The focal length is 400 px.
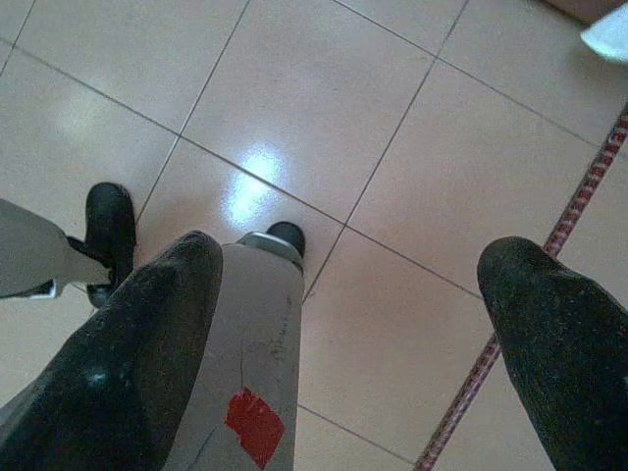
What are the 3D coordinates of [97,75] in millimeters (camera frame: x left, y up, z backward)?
(327, 234, -598)

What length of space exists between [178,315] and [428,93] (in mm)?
610

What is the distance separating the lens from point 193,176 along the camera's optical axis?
0.615 metres

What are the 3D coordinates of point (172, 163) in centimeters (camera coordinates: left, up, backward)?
(21.9, 10.2, -61.3)

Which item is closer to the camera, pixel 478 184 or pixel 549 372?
pixel 549 372

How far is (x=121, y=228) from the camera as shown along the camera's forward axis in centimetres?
58.3

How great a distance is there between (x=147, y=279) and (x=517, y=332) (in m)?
0.074

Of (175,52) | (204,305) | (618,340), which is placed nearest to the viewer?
(618,340)

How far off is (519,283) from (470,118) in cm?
58.8

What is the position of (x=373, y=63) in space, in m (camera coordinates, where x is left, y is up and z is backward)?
(-0.091, 0.252, -0.600)

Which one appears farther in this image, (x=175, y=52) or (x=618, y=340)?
(x=175, y=52)

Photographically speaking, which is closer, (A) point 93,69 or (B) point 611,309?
(B) point 611,309

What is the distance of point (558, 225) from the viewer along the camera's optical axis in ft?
1.982

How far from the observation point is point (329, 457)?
2.148 ft

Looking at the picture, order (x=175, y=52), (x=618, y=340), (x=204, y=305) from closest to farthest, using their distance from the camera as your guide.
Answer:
(x=618, y=340) → (x=204, y=305) → (x=175, y=52)

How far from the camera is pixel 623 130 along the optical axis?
0.597 meters

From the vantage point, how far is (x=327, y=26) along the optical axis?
0.594 metres

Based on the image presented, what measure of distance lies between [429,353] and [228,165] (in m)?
0.439

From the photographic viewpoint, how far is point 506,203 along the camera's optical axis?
0.610m

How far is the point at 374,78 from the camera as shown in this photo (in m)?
0.602

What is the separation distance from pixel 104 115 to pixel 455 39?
54.7 centimetres

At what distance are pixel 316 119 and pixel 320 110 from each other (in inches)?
0.58

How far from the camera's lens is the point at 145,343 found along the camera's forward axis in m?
0.060
